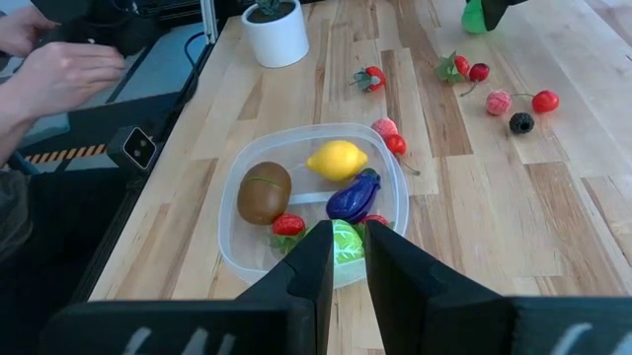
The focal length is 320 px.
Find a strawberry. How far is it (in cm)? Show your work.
Position in the image: (288, 226)
Edge pixels: (273, 224), (304, 224)
Apparent size = 304 − 273 = 31 px
Actual size ≈ 3.0 cm
Depth = focal length × actual size / apparent size = 320 × 3.0 / 31 = 31.0 cm
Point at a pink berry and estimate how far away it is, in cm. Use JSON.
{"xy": [499, 99], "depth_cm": 36.8}
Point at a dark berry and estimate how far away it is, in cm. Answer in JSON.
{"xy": [520, 122], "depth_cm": 34.3}
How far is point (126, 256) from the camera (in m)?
0.349
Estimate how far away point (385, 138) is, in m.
0.363
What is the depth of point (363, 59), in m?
0.500
